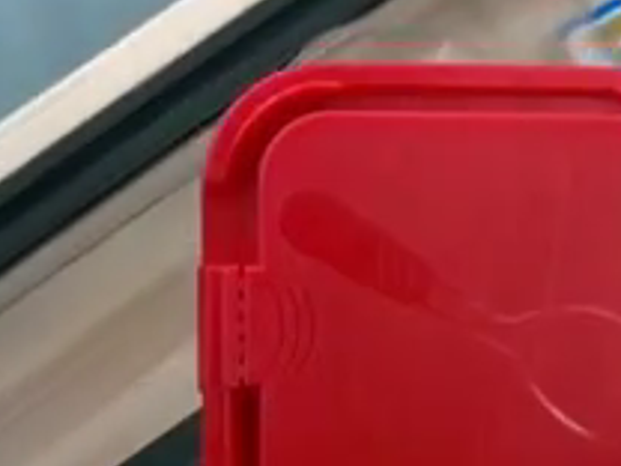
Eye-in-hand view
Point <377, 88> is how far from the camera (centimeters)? Approximately 8.1 centimeters.
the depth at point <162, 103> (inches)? Roughly 12.3 inches.
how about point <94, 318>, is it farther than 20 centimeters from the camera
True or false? True
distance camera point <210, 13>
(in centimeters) I'd estimate 32.0 centimeters.
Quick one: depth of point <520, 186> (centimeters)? The depth is 7.9 centimeters.
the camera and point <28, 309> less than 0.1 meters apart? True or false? False
